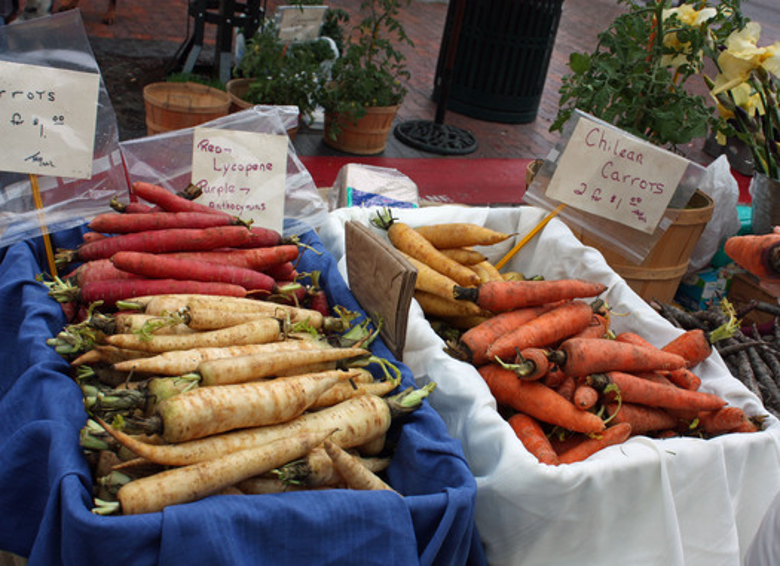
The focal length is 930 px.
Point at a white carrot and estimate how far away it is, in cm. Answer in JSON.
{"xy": [336, 418], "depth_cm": 81.9}
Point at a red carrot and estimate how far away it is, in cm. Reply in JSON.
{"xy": [141, 290], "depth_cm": 92.6}
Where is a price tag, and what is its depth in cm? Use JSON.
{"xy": [615, 176], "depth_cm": 114.7}
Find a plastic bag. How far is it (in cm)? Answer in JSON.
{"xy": [256, 119], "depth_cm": 113.5}
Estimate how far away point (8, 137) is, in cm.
94.6
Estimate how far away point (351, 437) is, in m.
0.817
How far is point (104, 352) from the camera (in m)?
0.847
